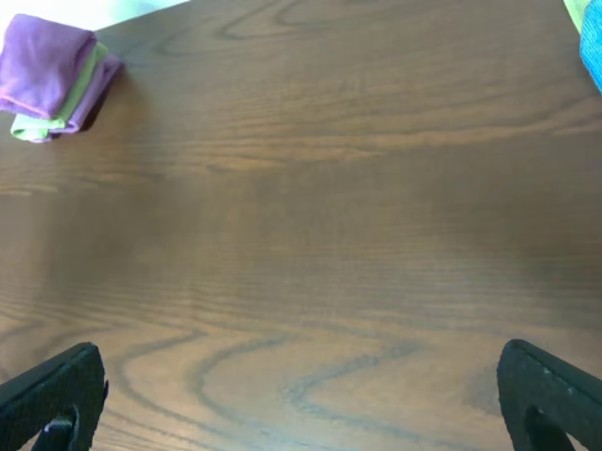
To be in the horizontal centre of the wrist-camera image, the yellow-green cloth @ <31, 129> would need to be nudged to the right.
Answer: to be horizontally centred in the photo, the purple terry cloth @ <29, 79> moves right.
